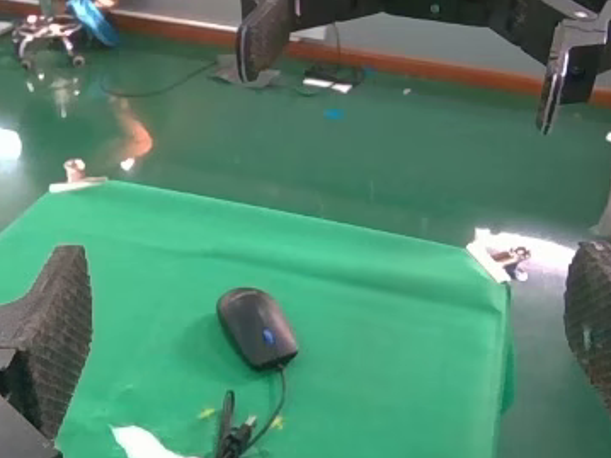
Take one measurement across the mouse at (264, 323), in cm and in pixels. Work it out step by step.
Actual size ≈ 6.0 cm
Edges: (231, 342), (283, 313)
Size in the image = √((283 − 231)² + (342 − 313)²) = 60 px
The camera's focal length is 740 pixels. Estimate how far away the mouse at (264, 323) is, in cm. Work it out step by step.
Depth = focal length × actual size ÷ size in the image = 740 × 6.0 ÷ 60 = 74.0 cm
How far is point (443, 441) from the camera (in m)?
0.645
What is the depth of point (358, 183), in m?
2.708
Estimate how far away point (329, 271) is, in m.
0.835
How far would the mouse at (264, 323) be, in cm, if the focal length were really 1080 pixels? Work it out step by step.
Depth = focal length × actual size ÷ size in the image = 1080 × 6.0 ÷ 60 = 108.0 cm
